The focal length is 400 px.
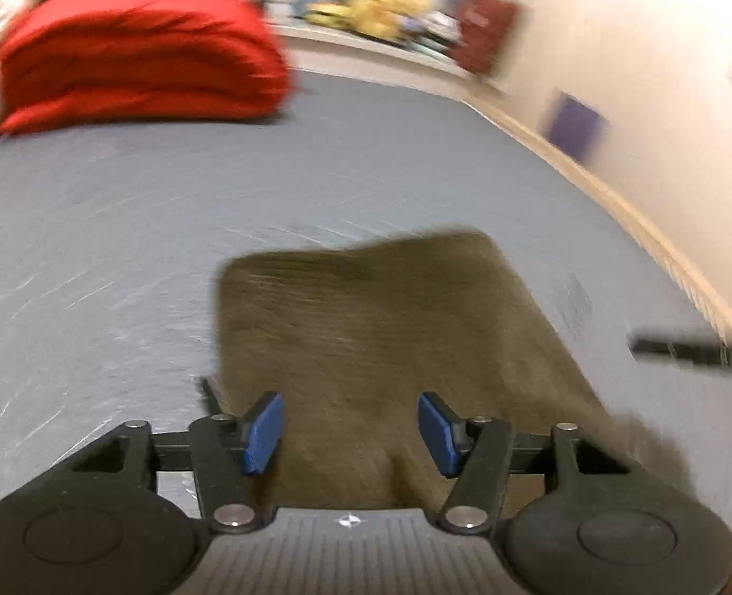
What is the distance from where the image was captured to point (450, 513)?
6.1 cm

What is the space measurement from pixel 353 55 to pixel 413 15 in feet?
1.380

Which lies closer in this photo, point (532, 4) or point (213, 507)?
point (213, 507)

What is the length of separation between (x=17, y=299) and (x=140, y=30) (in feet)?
1.651

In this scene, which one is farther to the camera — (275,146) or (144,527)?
(275,146)

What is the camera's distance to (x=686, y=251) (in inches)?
41.79

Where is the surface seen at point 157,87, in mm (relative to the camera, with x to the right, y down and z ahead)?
(-384, -396, 581)

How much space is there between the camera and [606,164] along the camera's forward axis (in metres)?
1.305

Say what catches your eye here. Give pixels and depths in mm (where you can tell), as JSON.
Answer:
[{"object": "pants", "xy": [374, 332]}, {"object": "red blanket", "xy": [141, 62], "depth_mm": 522}, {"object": "grey bed", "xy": [99, 248], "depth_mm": 337}]

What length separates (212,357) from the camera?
0.954 ft

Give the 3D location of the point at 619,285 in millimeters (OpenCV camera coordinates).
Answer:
(481, -25, 632)

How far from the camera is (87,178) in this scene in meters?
0.422

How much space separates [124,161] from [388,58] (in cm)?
113.2

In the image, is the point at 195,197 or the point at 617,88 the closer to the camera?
the point at 195,197

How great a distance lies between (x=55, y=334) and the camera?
0.252m

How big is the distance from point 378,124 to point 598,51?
1.193m

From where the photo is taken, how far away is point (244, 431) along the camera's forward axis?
0.095 m

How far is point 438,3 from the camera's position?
1.463m
